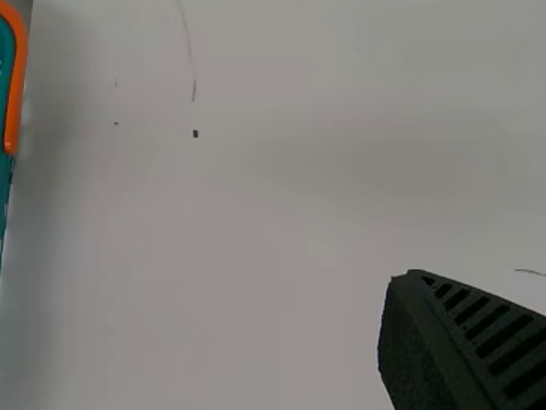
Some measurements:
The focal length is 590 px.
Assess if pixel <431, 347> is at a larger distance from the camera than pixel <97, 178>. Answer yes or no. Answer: No.
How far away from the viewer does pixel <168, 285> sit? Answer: Roughly 0.385 m.
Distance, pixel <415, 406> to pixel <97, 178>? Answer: Roughly 0.343 m.
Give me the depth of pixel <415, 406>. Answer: Roughly 0.098 m.
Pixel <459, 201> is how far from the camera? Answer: Roughly 0.439 m.
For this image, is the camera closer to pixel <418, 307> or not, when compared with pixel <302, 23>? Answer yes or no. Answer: Yes.
